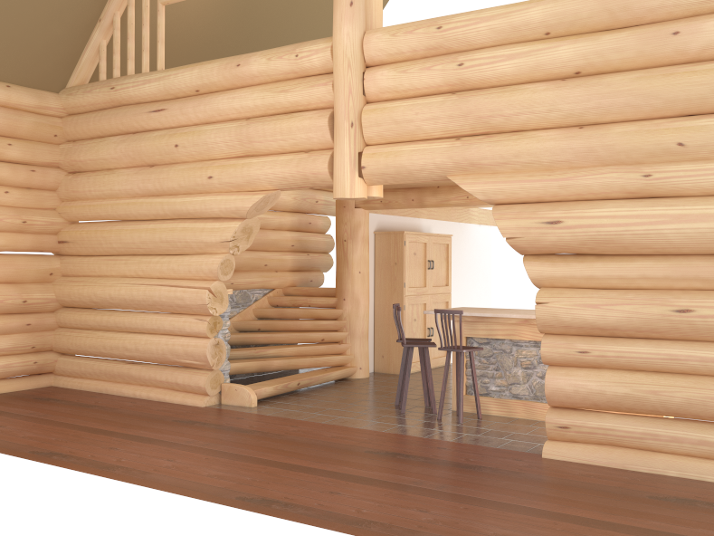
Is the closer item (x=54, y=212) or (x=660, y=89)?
(x=660, y=89)

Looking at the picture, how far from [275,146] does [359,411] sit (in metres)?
3.46

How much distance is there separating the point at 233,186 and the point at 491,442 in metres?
4.43

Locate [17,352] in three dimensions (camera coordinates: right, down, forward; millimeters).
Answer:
(-4919, 1227, 11434)

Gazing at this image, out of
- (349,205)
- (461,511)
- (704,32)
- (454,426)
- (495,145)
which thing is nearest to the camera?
(461,511)

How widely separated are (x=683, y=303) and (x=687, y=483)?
154 centimetres

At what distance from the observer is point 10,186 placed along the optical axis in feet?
36.9

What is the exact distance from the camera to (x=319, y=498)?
6.32 metres

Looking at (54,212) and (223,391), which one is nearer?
(223,391)

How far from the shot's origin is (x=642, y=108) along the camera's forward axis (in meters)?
7.45

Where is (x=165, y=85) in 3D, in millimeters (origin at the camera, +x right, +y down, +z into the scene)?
(-2584, -2456, 10711)

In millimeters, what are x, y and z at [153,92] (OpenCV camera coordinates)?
(-2786, -2396, 10873)

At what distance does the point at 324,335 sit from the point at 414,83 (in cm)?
525

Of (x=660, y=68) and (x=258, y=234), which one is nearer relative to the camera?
(x=660, y=68)

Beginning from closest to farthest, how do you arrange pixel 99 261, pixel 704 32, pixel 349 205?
pixel 704 32, pixel 99 261, pixel 349 205

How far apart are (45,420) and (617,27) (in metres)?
7.49

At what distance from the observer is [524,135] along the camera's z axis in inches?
317

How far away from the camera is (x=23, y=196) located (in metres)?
11.4

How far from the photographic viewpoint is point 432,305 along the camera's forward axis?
14.3m

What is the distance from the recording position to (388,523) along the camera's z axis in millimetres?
5736

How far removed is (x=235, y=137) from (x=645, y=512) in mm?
6375

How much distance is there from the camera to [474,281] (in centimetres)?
1732

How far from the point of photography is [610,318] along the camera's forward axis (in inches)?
296
